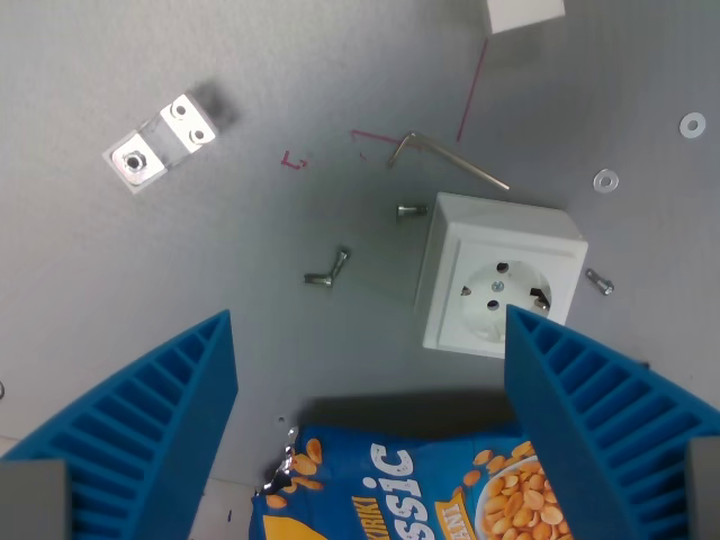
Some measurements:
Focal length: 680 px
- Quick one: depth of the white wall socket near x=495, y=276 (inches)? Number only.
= 11.6
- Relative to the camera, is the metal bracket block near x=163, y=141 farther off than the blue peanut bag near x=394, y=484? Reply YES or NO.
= NO
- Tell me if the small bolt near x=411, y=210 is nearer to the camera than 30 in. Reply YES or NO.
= YES
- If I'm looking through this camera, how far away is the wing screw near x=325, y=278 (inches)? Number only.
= 12.8
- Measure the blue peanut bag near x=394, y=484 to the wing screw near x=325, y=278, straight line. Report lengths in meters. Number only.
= 0.105
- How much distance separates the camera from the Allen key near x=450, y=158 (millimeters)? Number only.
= 304
